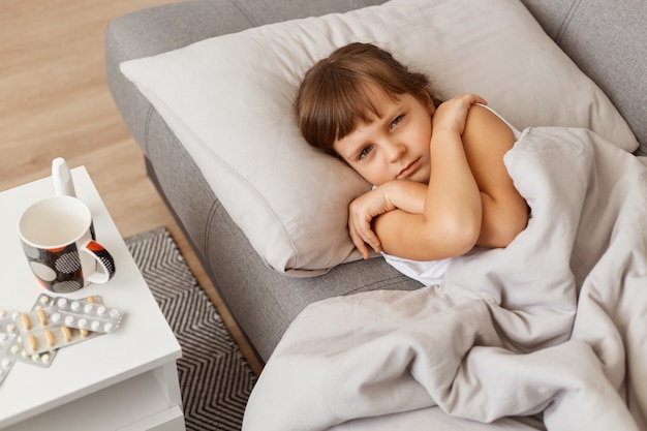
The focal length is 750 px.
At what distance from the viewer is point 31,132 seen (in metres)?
2.20

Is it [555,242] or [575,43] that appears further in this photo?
[575,43]

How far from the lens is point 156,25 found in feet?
5.54

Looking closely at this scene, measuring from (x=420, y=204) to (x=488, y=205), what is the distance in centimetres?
11

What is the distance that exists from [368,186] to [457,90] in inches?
11.0

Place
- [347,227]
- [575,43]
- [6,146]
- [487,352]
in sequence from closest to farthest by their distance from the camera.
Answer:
[487,352] → [347,227] → [575,43] → [6,146]

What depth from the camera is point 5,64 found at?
2.43 m

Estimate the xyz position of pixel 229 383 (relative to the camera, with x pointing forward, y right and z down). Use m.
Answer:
(1.64, -0.21, 0.37)

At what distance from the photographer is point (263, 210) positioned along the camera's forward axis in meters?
1.26

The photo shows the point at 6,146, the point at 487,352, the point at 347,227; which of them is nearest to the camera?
the point at 487,352

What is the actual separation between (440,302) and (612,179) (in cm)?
35

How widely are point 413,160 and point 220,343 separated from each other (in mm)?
701

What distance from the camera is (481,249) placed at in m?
1.24

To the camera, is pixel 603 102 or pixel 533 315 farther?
pixel 603 102

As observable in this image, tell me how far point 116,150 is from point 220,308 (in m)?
0.66

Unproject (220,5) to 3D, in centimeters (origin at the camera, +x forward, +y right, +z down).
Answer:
(173, -24, -48)

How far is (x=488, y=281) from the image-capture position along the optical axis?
115cm

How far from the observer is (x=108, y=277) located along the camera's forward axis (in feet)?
3.83

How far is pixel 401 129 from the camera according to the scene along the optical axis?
1.28m

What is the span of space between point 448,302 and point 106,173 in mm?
1237

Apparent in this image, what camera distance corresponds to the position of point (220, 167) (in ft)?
4.35

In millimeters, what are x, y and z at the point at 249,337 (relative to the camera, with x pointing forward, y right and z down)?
(1456, -144, 238)
